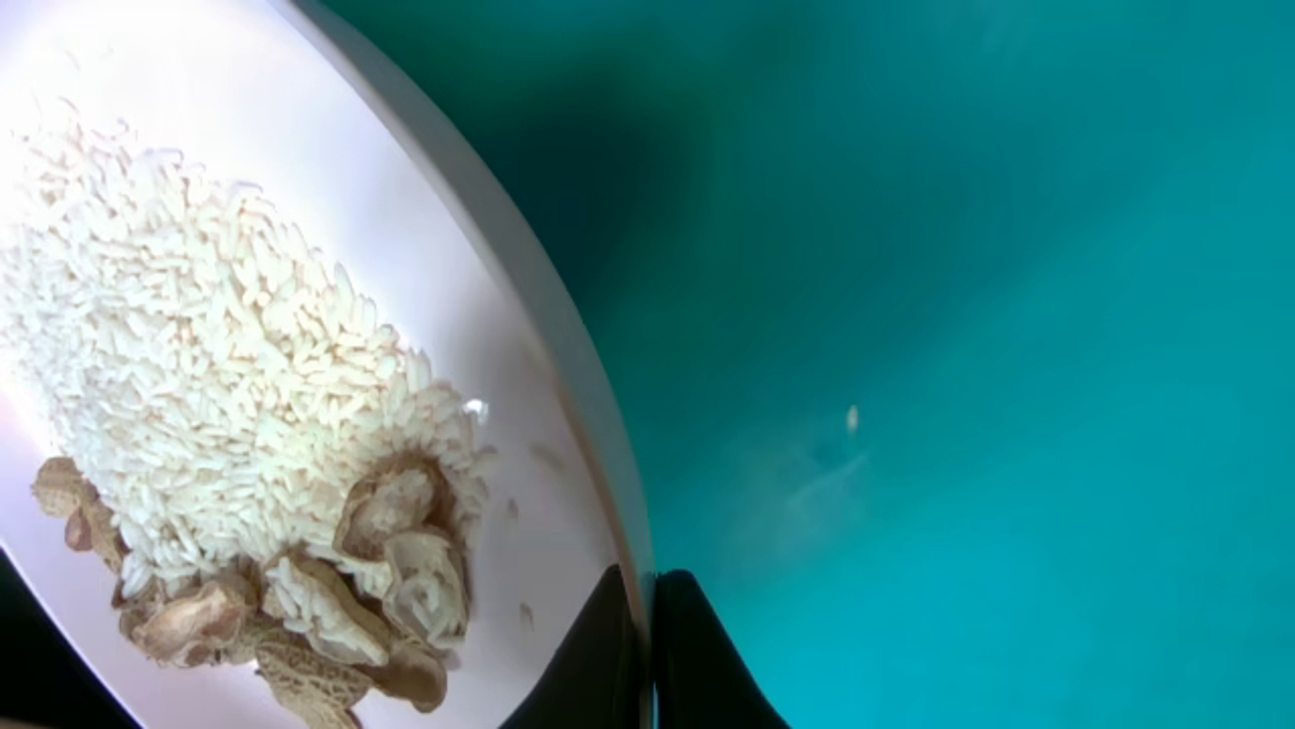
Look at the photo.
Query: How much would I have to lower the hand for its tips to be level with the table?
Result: Roughly 9.1 cm
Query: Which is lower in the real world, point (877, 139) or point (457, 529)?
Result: Point (877, 139)
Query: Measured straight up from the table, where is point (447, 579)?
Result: Roughly 9.2 cm
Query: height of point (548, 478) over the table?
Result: Roughly 9.0 cm
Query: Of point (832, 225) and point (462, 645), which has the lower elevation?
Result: Point (832, 225)
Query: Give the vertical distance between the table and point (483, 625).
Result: Roughly 9.1 cm
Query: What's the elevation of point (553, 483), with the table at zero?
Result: Roughly 9.0 cm
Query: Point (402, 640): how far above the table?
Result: Roughly 9.3 cm
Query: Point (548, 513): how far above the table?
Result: Roughly 9.0 cm
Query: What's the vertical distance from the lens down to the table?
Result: Roughly 16.2 cm
